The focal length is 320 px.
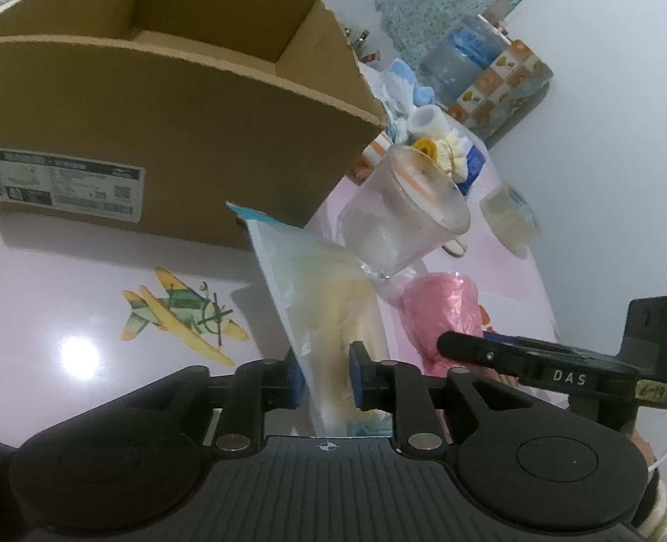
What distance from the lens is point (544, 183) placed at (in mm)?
874

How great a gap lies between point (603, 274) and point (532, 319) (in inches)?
22.87

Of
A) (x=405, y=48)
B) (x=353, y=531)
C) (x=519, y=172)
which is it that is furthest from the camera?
(x=405, y=48)

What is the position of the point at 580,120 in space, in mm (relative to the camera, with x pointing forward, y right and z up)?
(739, 801, 486)

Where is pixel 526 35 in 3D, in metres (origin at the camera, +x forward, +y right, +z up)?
(0.893, 0.798, 0.968)

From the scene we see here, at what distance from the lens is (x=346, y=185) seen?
0.288 meters

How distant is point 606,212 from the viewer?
677 mm

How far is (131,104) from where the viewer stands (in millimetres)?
97

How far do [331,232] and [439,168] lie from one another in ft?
0.319

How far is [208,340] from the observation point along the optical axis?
160mm

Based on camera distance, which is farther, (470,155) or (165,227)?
(470,155)

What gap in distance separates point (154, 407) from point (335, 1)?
2784mm

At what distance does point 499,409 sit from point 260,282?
0.153m

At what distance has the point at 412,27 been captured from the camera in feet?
4.934

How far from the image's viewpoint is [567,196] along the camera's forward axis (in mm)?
796

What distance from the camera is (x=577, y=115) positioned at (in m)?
0.749

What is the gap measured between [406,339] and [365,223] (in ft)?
0.300

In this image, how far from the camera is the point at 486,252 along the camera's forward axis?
37.9cm

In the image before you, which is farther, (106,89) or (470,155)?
(470,155)

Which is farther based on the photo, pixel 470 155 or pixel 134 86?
pixel 470 155

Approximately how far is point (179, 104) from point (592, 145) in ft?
3.617

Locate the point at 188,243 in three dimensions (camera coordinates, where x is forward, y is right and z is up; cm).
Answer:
(18.0, -8.6, 1.7)

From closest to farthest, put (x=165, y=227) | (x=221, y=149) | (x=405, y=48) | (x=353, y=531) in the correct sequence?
(x=353, y=531), (x=221, y=149), (x=165, y=227), (x=405, y=48)
